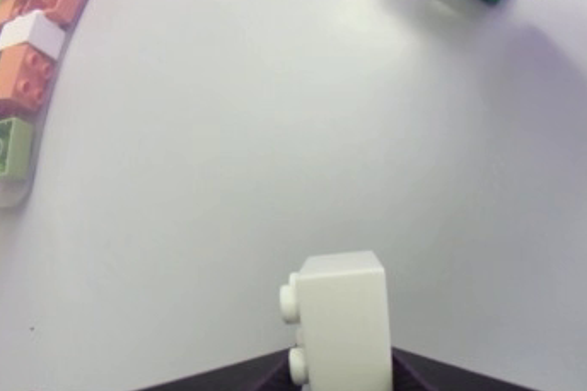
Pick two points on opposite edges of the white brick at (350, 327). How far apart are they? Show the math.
True size ≈ 2.4 cm
Endpoints: (296, 332), (390, 325)
Size in the image = √((390 − 296)² + (332 − 325)²) = 94 px
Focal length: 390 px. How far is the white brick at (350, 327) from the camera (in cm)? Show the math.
Depth = focal length × true size ÷ size in the image = 390 × 2.4 ÷ 94 = 10.0 cm
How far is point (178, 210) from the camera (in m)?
0.17
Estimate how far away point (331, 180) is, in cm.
16.7
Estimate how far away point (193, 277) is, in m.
0.17
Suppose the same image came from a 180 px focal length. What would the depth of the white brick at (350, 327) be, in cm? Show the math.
Depth = focal length × true size ÷ size in the image = 180 × 2.4 ÷ 94 = 4.6 cm
